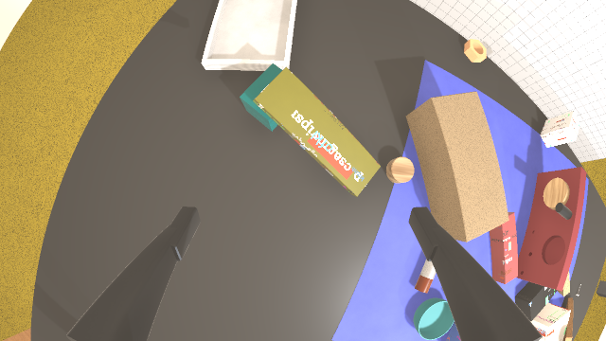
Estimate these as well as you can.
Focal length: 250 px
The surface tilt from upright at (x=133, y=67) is 90°.
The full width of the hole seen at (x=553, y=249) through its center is 5.0 cm.
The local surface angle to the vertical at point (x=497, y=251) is 0°.
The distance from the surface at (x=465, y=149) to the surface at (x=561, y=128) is 29.5 cm.
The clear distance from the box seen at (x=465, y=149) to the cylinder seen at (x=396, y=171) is 2.0 cm.
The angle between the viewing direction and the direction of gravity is 7°.
